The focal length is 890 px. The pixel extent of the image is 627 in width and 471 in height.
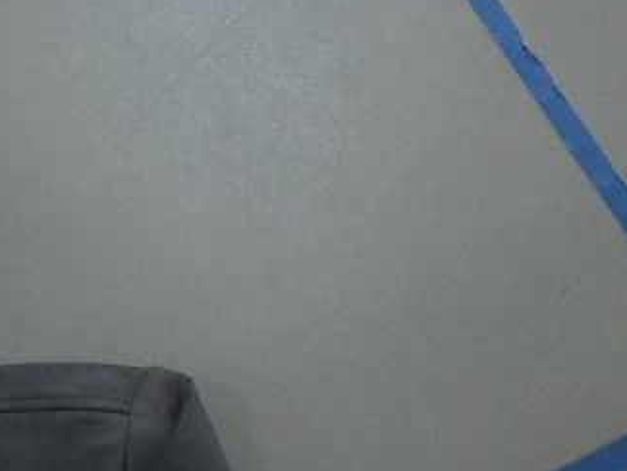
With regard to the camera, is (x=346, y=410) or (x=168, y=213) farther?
(x=168, y=213)

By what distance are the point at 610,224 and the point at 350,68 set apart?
105 mm

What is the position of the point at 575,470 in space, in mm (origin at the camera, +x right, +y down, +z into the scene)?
(79, 71, 287)

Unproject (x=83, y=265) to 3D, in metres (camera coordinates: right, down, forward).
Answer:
(-0.080, 0.011, 0.304)

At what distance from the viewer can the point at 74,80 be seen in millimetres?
328

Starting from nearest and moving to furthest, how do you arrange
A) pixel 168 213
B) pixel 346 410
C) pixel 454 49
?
1. pixel 346 410
2. pixel 168 213
3. pixel 454 49

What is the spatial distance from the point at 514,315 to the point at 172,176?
0.125 meters

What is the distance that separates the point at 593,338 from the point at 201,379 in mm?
127

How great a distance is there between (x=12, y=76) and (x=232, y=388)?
14.5 centimetres

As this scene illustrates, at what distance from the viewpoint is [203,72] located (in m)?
0.330

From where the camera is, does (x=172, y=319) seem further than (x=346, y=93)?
No

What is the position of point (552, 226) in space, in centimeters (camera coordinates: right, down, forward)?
(8.0, -0.3, 31.3)

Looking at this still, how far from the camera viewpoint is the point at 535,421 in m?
0.292

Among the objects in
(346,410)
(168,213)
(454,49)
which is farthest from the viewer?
(454,49)

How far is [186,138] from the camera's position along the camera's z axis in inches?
12.64

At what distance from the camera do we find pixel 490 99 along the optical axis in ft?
1.078

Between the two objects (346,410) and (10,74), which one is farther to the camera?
(10,74)

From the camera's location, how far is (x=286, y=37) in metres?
0.336

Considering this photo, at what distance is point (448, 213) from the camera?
0.314 metres

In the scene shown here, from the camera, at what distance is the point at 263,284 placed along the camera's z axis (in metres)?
0.304

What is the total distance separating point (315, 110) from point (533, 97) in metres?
0.078

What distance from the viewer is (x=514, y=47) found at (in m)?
0.336

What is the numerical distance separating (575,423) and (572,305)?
0.124 ft
